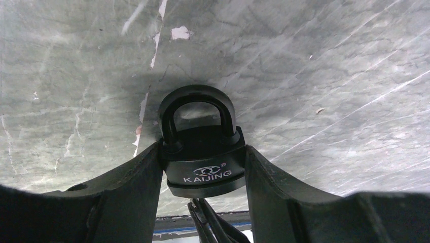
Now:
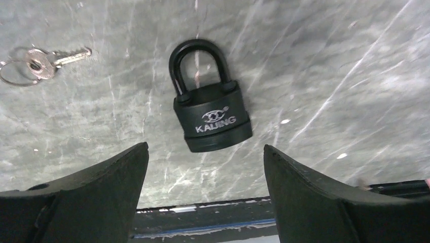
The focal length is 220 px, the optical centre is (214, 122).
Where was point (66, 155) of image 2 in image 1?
out of view
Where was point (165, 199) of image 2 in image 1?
hidden
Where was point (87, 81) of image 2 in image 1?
out of view
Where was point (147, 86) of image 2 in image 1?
[66, 131]
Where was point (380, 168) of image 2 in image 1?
hidden
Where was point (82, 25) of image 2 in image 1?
out of view
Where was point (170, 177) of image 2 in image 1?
hidden
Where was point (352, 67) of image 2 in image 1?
[305, 139]
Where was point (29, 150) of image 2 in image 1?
out of view
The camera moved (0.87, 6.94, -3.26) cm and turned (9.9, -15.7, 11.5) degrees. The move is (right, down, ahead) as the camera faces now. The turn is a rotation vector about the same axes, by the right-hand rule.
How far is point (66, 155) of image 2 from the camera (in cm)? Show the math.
Same point in image 1: out of view, so can't triangulate
Estimated depth ~ 20.7 cm
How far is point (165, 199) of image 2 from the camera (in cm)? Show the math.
Same point in image 1: hidden, so can't triangulate
Estimated depth ~ 27.4 cm
